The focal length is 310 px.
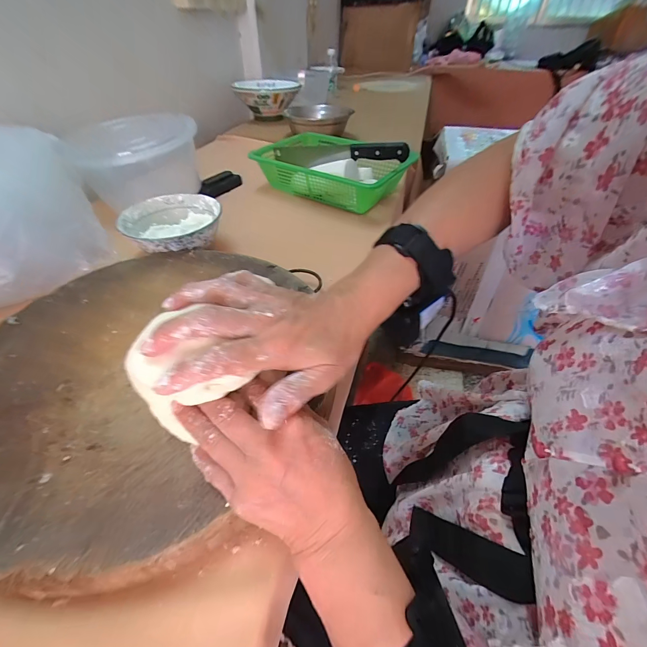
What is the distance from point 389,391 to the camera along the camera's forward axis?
1205 mm

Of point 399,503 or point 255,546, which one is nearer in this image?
point 255,546

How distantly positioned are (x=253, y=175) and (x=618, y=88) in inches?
27.03

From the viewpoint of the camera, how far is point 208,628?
7.68 inches

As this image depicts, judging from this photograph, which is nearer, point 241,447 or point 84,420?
point 241,447

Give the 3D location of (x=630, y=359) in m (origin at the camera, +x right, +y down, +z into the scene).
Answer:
(0.157, 0.018, 0.158)

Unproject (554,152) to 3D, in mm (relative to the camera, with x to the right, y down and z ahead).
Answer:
(157, -117, 211)

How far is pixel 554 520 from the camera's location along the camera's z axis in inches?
6.53

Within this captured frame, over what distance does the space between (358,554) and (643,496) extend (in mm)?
144

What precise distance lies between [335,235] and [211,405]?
46.5cm

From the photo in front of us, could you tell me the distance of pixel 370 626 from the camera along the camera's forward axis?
16.3 cm

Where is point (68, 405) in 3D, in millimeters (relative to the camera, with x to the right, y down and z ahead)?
(-218, 70, 264)

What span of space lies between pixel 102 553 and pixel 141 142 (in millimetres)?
643

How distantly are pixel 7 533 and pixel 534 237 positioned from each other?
428 millimetres

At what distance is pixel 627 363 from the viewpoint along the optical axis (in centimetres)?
15.8

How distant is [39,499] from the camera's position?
212mm

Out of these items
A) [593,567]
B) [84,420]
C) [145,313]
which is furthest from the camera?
[145,313]

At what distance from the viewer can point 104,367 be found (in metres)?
0.293

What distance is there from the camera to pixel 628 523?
0.464ft

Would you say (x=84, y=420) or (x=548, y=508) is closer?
(x=548, y=508)

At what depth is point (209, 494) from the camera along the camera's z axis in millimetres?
217

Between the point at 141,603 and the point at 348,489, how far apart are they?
0.154m

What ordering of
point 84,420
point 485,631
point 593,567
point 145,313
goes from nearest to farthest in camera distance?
point 593,567
point 485,631
point 84,420
point 145,313
